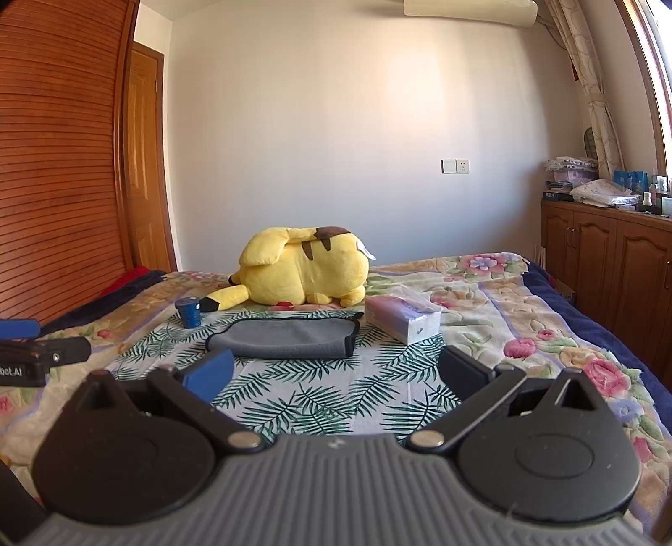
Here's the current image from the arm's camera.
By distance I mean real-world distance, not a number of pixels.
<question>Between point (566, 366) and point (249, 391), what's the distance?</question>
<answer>56.3 cm</answer>
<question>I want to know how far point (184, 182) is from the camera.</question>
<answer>193.5 cm</answer>
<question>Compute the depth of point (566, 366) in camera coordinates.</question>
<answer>44.1 cm</answer>
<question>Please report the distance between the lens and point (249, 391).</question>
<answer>45.5 cm</answer>
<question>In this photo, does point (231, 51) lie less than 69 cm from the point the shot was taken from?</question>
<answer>no</answer>
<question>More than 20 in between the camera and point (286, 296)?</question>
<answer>yes</answer>
